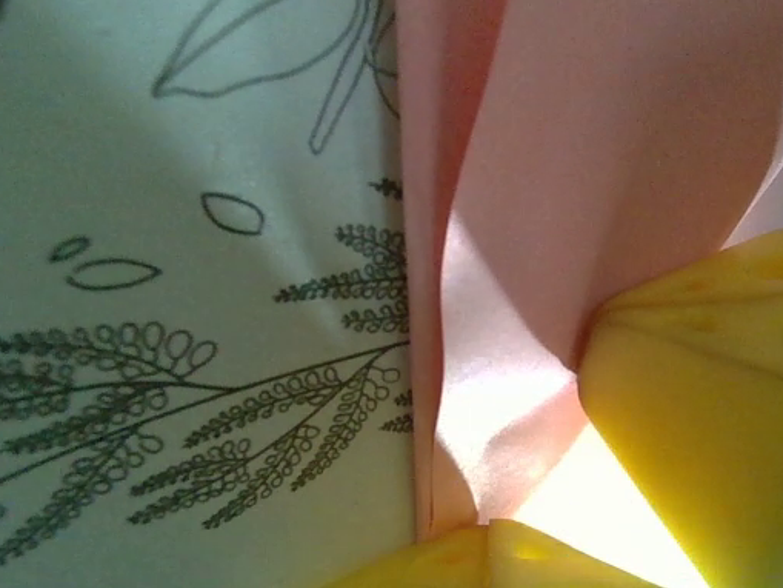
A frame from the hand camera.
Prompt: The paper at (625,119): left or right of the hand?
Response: Right.

